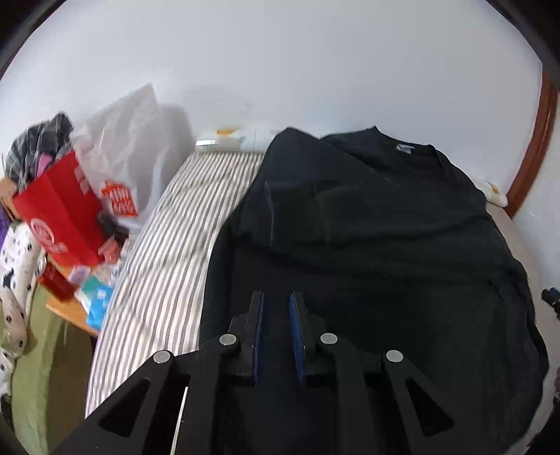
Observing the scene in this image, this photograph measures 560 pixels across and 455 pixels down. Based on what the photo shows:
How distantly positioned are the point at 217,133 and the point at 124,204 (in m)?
0.246

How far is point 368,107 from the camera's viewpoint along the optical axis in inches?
13.34

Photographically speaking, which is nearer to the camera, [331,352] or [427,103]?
[331,352]

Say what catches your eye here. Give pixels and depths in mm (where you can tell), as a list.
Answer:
- red bag [60, 214]
- white plastic bag [130, 147]: 297 mm
- striped mattress [168, 266]: 224 mm
- black T-shirt [385, 245]: 236 mm

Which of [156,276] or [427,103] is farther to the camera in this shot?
[427,103]

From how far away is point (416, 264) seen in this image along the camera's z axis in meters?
0.223

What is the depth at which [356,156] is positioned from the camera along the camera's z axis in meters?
0.328

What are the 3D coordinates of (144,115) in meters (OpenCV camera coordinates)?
(-0.241, -0.231, 0.288)

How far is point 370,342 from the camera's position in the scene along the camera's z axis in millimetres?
164

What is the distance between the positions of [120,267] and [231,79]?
17.82 inches

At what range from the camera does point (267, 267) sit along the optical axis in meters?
0.212

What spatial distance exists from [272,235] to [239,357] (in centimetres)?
15.7

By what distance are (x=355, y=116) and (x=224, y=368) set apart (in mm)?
451

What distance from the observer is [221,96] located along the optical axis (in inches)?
13.39

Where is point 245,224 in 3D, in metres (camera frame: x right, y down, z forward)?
(-0.033, -0.019, 0.229)

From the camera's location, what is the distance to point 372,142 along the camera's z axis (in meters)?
0.342

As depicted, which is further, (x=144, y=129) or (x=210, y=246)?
(x=144, y=129)

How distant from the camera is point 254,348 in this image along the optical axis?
7.5 centimetres
